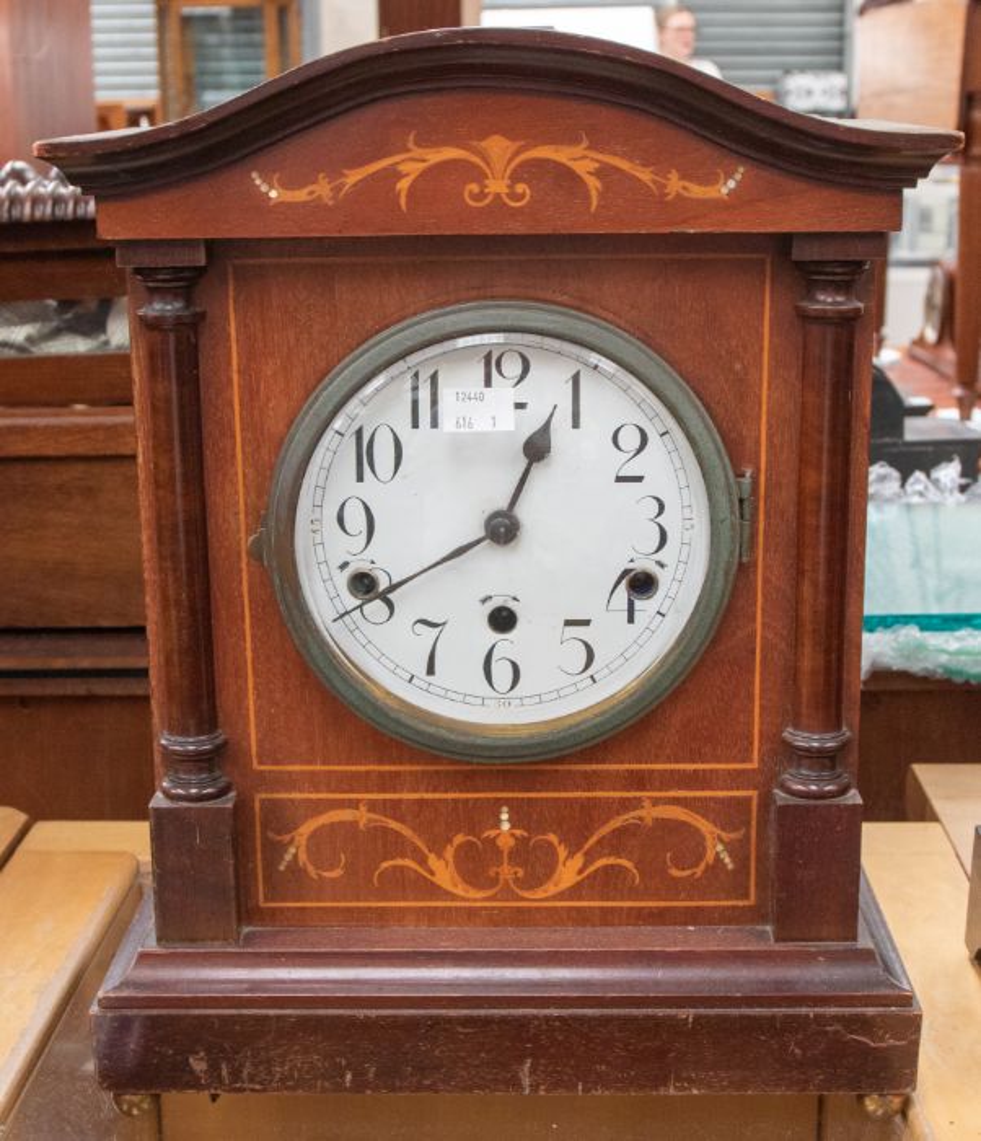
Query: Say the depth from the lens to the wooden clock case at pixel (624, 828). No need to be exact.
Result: About 901 millimetres from the camera.
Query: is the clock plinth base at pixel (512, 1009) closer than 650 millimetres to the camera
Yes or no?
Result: No
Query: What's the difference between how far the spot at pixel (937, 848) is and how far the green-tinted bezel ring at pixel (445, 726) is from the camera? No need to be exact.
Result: Around 183 millimetres, I think.
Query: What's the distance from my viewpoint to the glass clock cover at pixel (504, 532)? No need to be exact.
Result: About 875 millimetres.
